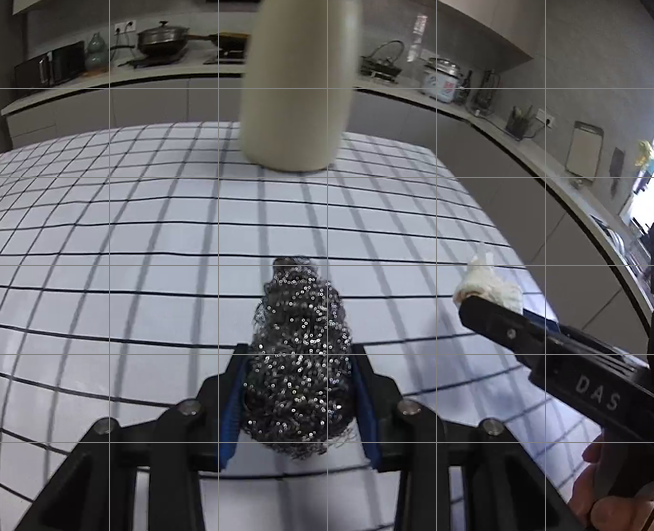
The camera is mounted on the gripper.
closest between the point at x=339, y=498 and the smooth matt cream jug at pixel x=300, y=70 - The point at x=339, y=498.
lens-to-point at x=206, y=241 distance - 226 mm.
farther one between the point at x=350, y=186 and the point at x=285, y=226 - The point at x=350, y=186.
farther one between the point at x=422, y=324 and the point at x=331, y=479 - The point at x=422, y=324.
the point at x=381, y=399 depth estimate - 83 mm.
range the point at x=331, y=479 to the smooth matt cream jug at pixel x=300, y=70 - 335 mm.
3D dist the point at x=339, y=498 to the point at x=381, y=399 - 89 mm.
